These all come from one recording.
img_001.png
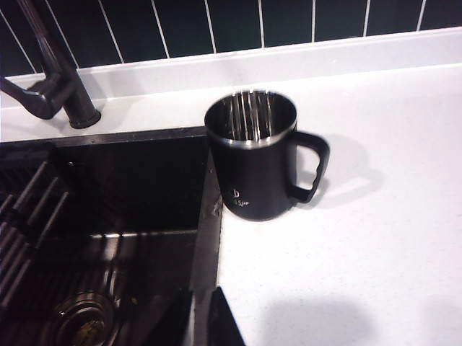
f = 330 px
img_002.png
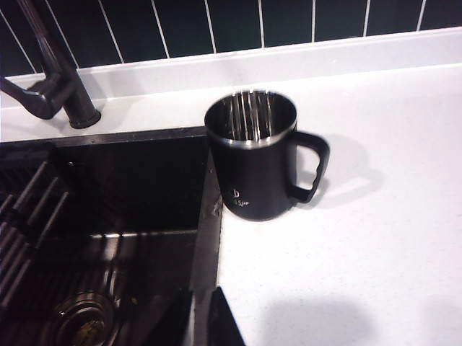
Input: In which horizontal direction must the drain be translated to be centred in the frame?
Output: right
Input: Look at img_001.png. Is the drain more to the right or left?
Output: left
